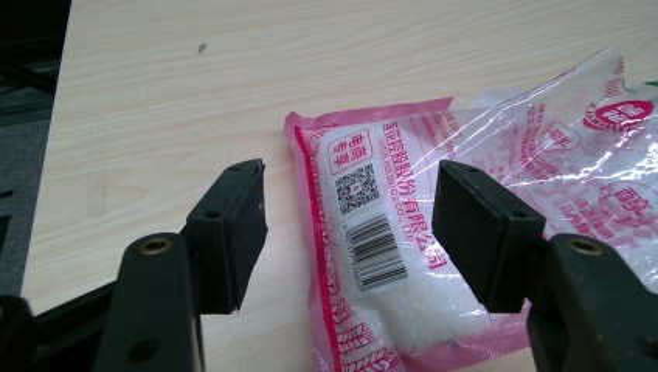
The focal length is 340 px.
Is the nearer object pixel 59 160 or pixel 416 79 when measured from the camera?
pixel 59 160

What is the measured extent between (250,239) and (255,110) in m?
0.172

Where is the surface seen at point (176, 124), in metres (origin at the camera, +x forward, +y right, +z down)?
(0.232, -0.106, -0.043)

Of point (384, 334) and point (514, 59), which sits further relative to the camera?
point (514, 59)

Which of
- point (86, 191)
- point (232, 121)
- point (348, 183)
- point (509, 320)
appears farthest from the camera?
point (232, 121)

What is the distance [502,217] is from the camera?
0.074 m

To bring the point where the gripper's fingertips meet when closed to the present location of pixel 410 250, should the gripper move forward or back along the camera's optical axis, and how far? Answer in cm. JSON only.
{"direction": "forward", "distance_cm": 2.8}

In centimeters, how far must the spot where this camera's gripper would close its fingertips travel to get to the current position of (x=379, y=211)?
4.0

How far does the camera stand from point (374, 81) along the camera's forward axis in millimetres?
268

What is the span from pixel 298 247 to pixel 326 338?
0.052 m

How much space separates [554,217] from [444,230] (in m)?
0.076

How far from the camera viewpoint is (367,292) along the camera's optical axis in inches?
5.53

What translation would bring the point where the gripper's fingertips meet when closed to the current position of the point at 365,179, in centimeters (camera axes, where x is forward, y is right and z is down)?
(4.9, 0.7, -0.5)

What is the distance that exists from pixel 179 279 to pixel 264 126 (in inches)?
7.18

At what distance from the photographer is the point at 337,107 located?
0.248 m

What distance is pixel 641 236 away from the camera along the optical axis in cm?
13.1

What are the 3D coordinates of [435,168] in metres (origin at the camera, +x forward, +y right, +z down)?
(0.156, 0.049, -0.008)

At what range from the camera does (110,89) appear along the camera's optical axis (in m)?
0.253

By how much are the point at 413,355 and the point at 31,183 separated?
1212 millimetres

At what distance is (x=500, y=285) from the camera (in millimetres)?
78

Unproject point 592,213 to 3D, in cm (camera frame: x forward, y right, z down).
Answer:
(14.0, 11.0, 1.1)

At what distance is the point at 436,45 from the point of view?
0.303 metres

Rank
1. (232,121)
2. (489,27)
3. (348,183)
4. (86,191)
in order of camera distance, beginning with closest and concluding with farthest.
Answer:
(348,183), (86,191), (232,121), (489,27)

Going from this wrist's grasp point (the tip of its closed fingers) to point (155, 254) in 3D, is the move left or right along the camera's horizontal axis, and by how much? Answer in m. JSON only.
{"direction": "left", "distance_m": 0.045}

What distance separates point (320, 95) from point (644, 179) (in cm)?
19.2

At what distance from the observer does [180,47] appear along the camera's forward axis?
0.288m

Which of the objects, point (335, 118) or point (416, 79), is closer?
point (335, 118)
